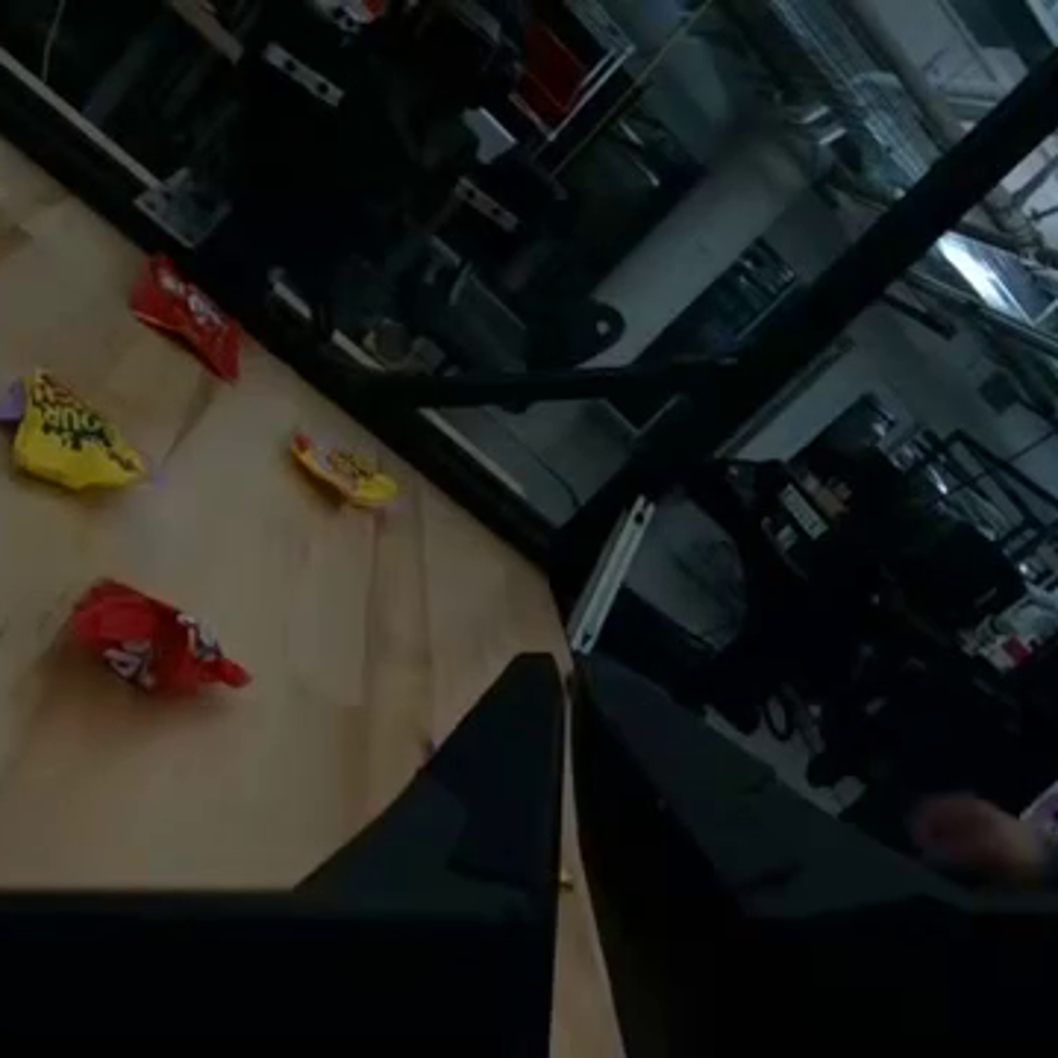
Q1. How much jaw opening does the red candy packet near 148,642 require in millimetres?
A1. Approximately 30 mm

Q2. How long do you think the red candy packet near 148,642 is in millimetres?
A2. Approximately 70 mm

